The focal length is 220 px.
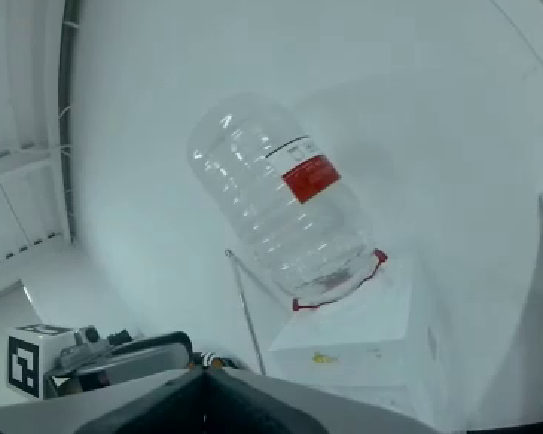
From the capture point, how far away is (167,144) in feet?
2.78

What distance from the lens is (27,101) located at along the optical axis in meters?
1.01

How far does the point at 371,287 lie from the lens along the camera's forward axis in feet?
1.41

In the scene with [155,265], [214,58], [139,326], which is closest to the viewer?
[214,58]

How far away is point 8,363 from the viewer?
0.276 feet

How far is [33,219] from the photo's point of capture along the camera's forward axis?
1827mm

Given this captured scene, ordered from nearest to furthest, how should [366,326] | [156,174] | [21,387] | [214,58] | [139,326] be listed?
[21,387]
[366,326]
[214,58]
[156,174]
[139,326]

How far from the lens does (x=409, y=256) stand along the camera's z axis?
48.9 cm

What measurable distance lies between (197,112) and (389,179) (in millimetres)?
606

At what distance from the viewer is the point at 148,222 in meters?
1.15

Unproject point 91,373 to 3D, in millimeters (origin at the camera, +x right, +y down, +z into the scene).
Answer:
(-141, 127, 114)

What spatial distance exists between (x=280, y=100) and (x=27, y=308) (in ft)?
12.89

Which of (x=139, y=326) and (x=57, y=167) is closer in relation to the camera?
(x=57, y=167)

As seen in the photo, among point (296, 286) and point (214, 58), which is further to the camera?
point (214, 58)

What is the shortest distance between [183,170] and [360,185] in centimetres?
63.6

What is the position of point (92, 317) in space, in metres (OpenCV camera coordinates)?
(-2.418, 1.352, 2.223)

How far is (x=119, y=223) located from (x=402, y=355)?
170.8 centimetres

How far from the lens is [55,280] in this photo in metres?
2.16

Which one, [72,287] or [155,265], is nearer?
[155,265]

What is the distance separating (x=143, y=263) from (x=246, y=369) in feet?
3.30

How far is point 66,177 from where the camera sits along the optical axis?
1780 millimetres

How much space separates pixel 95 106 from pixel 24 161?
1051 millimetres

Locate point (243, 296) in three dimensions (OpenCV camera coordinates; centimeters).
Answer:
(-9.9, 30.2, 81.5)
